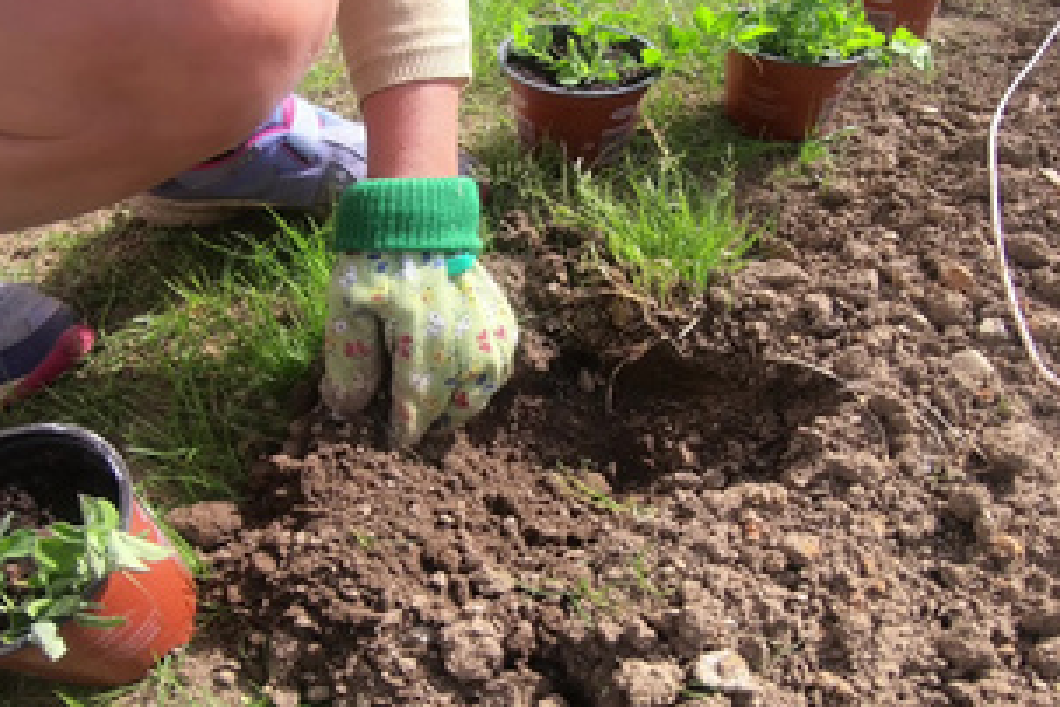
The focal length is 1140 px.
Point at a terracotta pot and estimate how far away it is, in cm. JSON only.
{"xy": [61, 495], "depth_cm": 60.2}
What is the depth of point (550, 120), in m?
0.88
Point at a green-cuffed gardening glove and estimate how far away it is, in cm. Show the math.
Pixel: (414, 306)
Edge pixels: (404, 180), (421, 439)
Size in pixels = √((421 − 404)² + (439 − 180)²) = 260 px
Actual size ≈ 15.0 cm
Depth = focal length × actual size / size in pixels = 1140 × 15.0 / 260 = 65.8 cm
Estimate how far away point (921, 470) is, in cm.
69.2
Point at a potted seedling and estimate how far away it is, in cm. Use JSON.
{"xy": [1, 558], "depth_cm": 53.0}
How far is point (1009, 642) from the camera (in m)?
0.63
